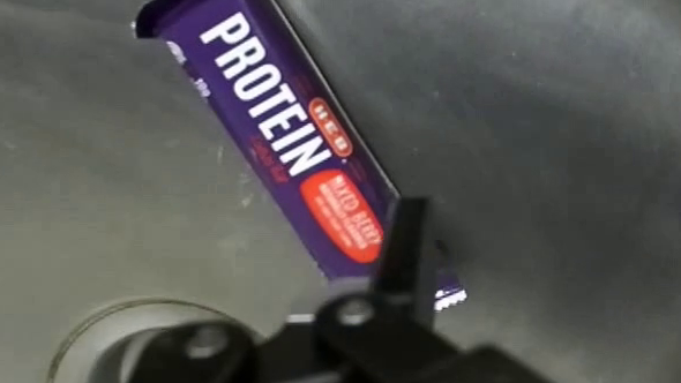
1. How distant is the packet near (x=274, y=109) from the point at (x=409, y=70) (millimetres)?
Estimated: 48 millimeters.
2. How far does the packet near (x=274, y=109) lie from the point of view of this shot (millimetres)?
About 292 millimeters.
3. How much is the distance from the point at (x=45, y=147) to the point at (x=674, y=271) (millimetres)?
approx 239 millimeters
